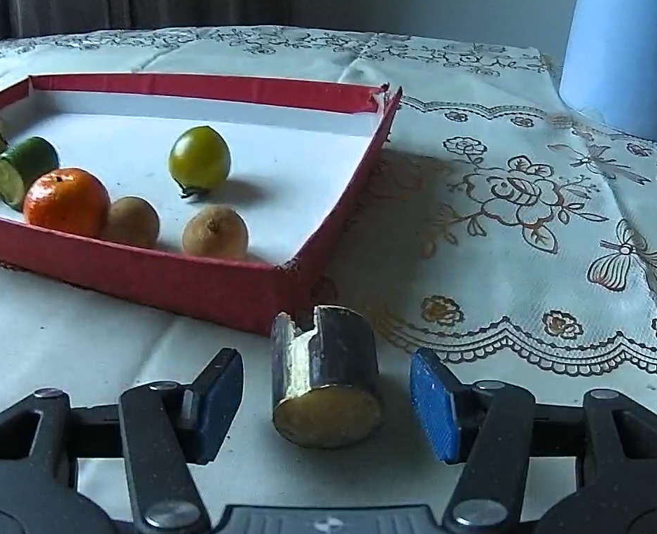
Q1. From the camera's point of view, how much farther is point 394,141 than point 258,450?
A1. 18.6cm

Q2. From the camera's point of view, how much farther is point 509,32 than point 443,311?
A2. 80.3cm

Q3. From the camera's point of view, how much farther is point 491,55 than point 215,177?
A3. 27.9cm

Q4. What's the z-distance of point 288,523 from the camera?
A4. 5.7cm

